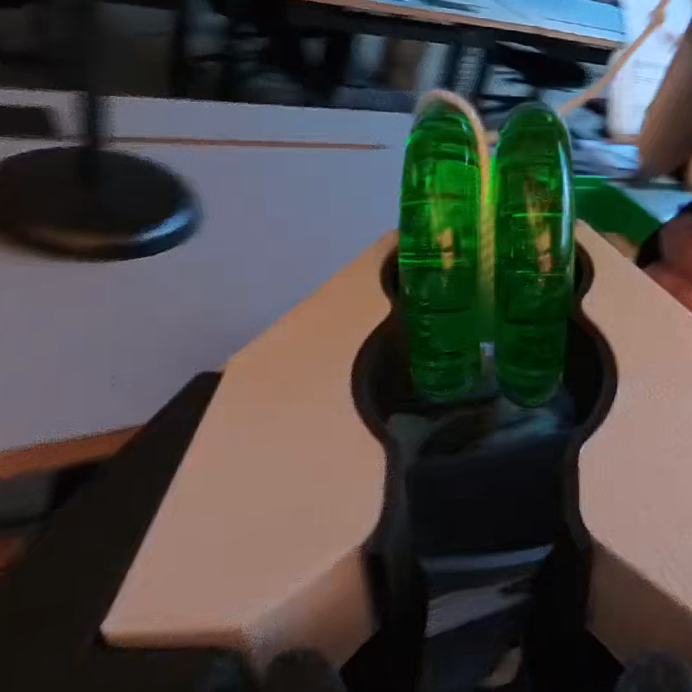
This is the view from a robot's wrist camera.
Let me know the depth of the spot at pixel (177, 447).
Depth: 9.0 cm.

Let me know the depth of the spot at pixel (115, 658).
Depth: 7.0 cm.

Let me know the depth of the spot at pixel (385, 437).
Depth: 8.6 cm.

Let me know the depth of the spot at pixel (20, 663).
Depth: 7.1 cm.

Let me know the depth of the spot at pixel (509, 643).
Depth: 94.5 cm.

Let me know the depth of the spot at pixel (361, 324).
Depth: 10.5 cm.

